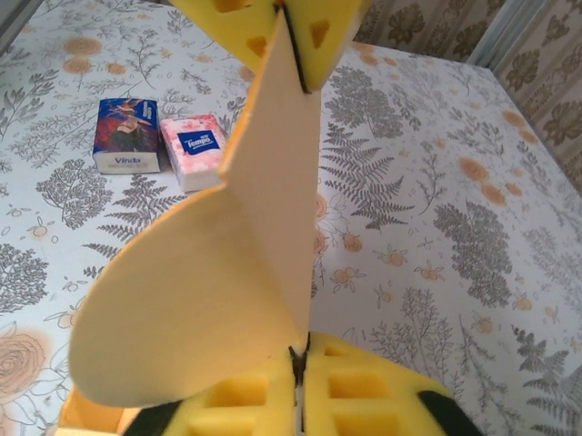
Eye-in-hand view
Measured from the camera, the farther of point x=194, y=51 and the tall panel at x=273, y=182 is point x=194, y=51.
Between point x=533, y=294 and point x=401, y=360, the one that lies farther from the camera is point x=533, y=294.
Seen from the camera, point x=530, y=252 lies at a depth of 379 millimetres.
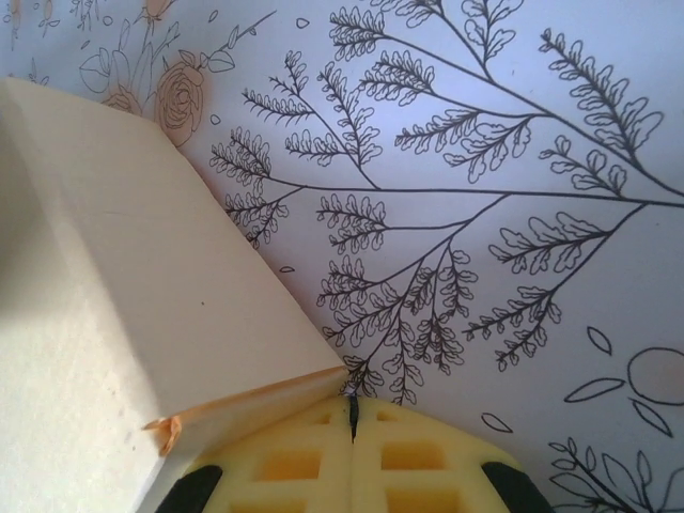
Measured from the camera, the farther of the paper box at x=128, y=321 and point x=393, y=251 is point x=393, y=251.
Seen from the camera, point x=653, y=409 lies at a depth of 63 millimetres.
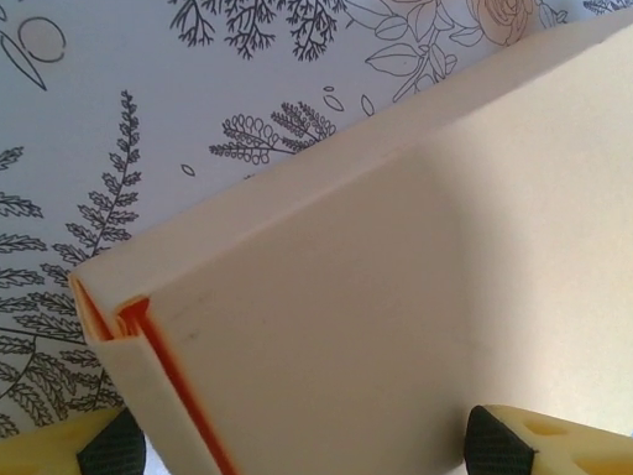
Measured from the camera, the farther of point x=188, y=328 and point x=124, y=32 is point x=124, y=32.
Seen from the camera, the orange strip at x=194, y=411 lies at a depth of 65 millimetres.
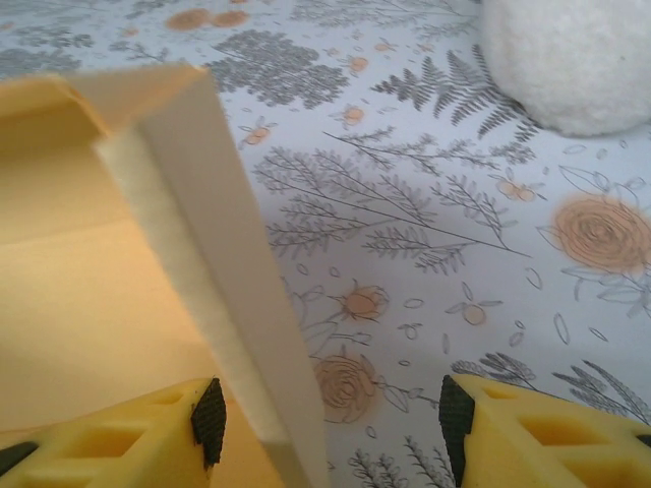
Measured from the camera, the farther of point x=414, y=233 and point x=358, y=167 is point x=358, y=167.
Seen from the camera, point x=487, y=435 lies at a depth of 70 millimetres.
